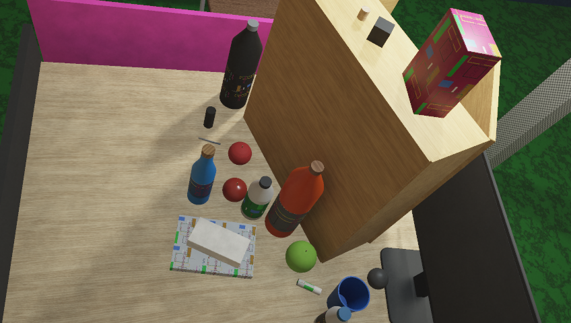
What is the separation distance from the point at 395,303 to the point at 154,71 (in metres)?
0.992

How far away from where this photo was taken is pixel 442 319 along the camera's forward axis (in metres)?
1.008

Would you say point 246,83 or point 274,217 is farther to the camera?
point 246,83

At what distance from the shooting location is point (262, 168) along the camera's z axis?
48.52 inches

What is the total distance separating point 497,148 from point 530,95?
1.160 ft

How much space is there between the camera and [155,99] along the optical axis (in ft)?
4.117

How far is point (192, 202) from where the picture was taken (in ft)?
3.647

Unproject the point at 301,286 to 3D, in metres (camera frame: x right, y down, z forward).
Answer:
(0.041, 0.320, 1.063)

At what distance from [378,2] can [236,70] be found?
449 millimetres

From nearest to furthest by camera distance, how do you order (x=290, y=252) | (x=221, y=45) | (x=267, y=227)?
(x=290, y=252) → (x=267, y=227) → (x=221, y=45)

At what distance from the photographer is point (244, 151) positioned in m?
1.172

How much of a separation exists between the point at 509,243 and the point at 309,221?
478 millimetres

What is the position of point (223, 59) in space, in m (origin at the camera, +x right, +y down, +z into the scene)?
(-0.219, -0.362, 1.472)

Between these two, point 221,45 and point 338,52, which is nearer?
point 338,52

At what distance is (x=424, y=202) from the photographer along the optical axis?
3.766 feet

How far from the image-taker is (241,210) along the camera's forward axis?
1.135 m

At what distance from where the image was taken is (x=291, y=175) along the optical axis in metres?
0.954
